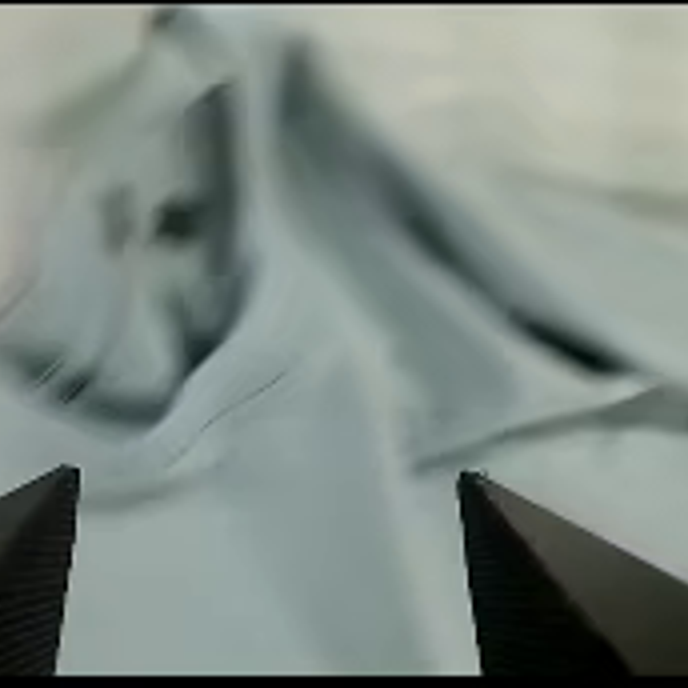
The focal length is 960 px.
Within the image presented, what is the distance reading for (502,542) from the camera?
107 millimetres

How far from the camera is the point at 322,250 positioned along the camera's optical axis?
1.137ft

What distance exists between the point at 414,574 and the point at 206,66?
19.8cm

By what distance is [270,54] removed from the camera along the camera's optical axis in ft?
1.11

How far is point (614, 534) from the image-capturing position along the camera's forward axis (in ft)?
1.34

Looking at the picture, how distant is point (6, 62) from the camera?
296 mm

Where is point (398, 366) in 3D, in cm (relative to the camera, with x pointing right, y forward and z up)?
(2.0, 36.0, -0.8)

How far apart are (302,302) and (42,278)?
0.09 meters

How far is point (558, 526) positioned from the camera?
10.4cm

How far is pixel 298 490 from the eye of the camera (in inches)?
13.30

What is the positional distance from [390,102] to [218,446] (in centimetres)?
14.4

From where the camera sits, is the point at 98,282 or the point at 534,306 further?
the point at 534,306

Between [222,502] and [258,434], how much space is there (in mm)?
26

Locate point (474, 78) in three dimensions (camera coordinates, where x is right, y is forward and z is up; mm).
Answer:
(51, 382, 104)

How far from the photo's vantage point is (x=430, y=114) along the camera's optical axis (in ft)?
1.22

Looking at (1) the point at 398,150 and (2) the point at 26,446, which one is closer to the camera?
(2) the point at 26,446

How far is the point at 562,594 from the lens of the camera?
0.09 metres

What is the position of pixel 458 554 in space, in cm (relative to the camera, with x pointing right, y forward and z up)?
(4.3, 37.0, -8.0)

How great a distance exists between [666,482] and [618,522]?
31 millimetres

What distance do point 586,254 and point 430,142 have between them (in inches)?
3.36
